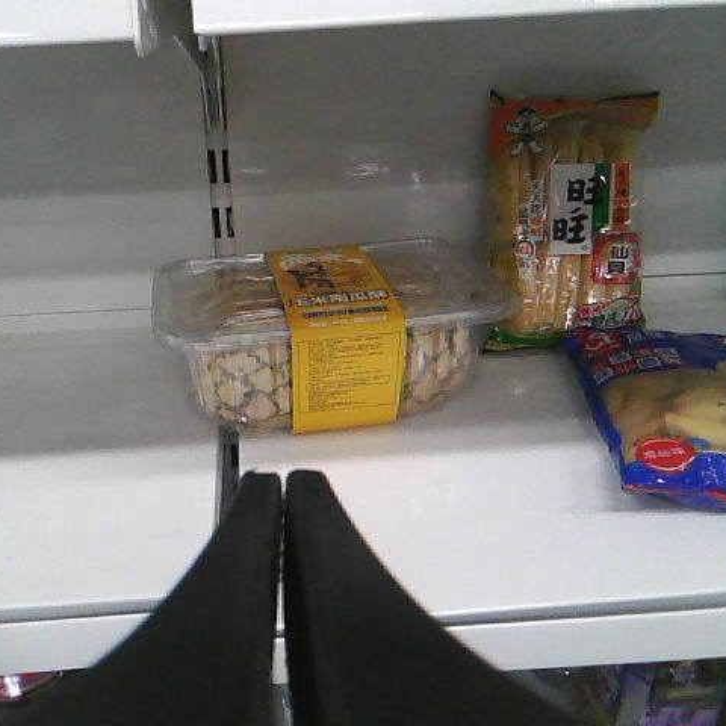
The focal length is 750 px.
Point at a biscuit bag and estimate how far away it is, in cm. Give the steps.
Position in the image: (564, 242)
Opposite edges: (571, 329), (573, 101)
Size in the image = √((573 − 571)² + (329 − 101)²) = 228 px
True size ≈ 17.9 cm
Distance from the camera = focal length × true size / size in the image = 750 × 17.9 / 228 = 58.9 cm
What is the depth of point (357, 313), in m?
0.47
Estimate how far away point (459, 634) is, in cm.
36.9
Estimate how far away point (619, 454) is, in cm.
44.0
